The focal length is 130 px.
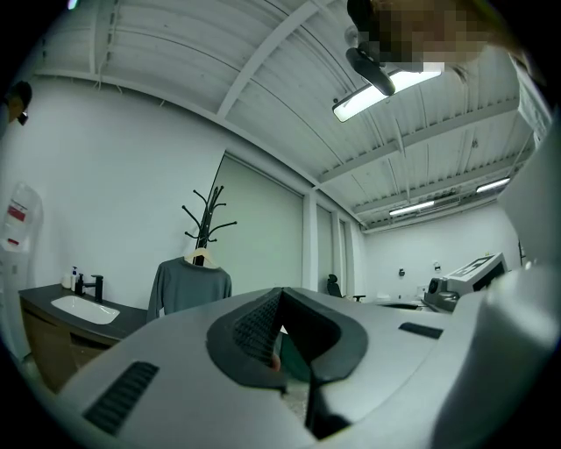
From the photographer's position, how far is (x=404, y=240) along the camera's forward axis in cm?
350.9

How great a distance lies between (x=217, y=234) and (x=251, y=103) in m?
1.617

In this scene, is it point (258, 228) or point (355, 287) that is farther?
point (355, 287)

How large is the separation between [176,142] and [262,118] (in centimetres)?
108.8

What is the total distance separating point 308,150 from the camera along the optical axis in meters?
1.942

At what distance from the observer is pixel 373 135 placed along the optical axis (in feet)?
4.928

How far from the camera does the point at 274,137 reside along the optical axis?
1.745 m

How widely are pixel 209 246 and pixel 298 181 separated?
1.764 metres

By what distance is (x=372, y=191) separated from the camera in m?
2.800

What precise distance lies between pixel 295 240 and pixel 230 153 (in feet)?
5.404

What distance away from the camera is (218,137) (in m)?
1.436

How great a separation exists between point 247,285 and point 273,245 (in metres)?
0.633

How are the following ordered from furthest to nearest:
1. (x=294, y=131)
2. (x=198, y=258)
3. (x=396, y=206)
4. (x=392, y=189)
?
(x=396, y=206)
(x=392, y=189)
(x=294, y=131)
(x=198, y=258)

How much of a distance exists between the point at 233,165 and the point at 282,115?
0.928 meters

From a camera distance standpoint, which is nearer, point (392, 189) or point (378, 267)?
point (392, 189)

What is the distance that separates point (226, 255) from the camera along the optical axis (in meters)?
1.344

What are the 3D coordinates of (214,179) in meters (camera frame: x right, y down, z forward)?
(-0.732, -0.476, 1.321)

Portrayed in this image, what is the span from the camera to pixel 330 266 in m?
2.638

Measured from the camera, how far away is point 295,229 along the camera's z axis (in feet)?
7.262

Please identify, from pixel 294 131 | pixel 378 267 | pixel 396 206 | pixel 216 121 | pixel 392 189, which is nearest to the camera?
pixel 216 121

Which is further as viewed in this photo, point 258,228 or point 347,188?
point 347,188

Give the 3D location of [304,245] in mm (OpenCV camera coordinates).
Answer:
(394, 380, 2202)

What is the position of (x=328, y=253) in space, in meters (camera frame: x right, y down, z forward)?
(1.004, 0.668, 2.704)
